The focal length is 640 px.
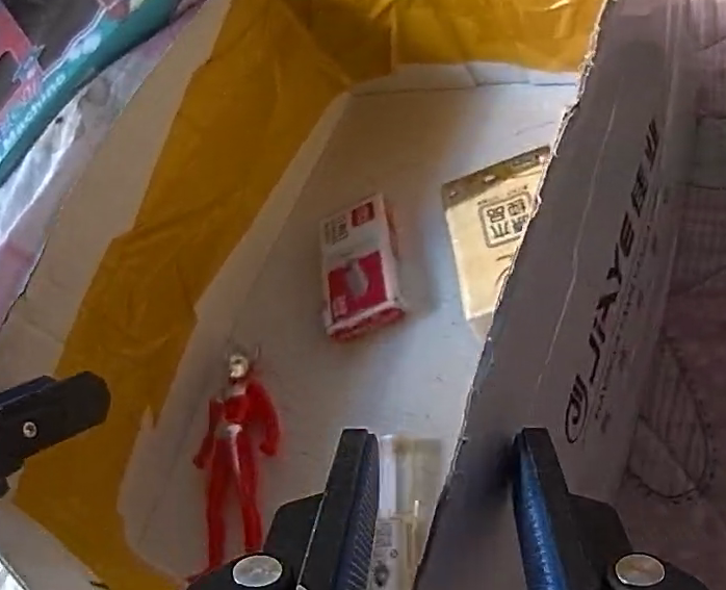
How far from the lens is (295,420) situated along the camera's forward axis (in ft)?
0.961

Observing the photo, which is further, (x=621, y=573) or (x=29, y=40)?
(x=29, y=40)

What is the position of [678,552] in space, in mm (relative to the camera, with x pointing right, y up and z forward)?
(103, -87, 183)

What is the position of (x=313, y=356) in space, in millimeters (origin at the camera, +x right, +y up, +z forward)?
(-24, -29, 307)

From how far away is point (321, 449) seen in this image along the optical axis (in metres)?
0.277

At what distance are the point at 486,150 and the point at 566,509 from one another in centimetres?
25.3

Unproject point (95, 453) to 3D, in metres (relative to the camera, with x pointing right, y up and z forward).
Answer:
(-0.127, -0.074, 0.278)

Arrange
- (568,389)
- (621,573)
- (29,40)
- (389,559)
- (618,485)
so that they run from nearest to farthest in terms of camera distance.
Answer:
1. (621,573)
2. (568,389)
3. (618,485)
4. (389,559)
5. (29,40)

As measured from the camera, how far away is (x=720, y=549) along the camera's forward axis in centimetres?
17.5

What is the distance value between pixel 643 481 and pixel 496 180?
140 mm

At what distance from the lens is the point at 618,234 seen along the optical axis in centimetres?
16.1

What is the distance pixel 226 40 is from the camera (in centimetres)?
32.0

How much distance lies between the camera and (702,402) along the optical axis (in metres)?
0.204

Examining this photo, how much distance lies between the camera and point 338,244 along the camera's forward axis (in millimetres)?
318

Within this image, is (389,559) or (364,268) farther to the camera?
(364,268)

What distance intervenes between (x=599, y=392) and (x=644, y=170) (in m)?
0.069

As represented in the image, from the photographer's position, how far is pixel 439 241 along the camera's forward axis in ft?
0.996

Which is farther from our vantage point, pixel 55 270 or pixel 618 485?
pixel 55 270

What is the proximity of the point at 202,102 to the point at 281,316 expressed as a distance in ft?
0.392

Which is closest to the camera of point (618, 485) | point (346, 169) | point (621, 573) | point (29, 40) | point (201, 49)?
point (621, 573)

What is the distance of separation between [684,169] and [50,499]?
30.7 cm

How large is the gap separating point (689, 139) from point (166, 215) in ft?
0.808

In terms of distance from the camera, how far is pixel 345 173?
14.28 inches
